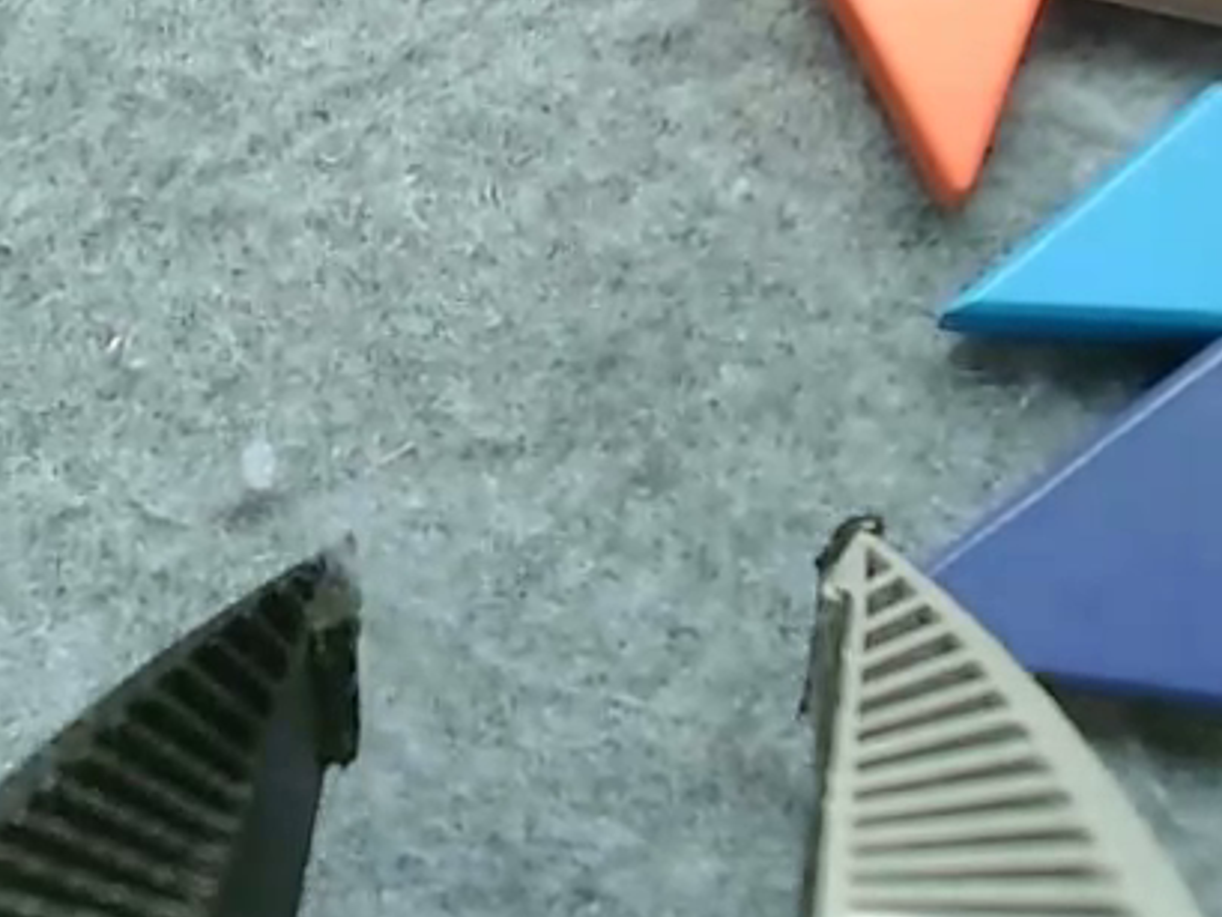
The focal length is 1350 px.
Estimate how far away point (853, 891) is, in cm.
8.2
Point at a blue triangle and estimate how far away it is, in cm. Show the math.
Location: (1220, 234)
Edge pixels: (1165, 334), (1172, 119)
Apparent size = √((1172 - 1165)² + (334 - 119)²) = 215 px
Real size ≈ 2.1 cm
Distance from the camera = focal length · real size / apparent size = 1350 · 2.1 / 215 = 13.2 cm
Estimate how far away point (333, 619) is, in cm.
12.0
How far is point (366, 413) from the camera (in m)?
0.156
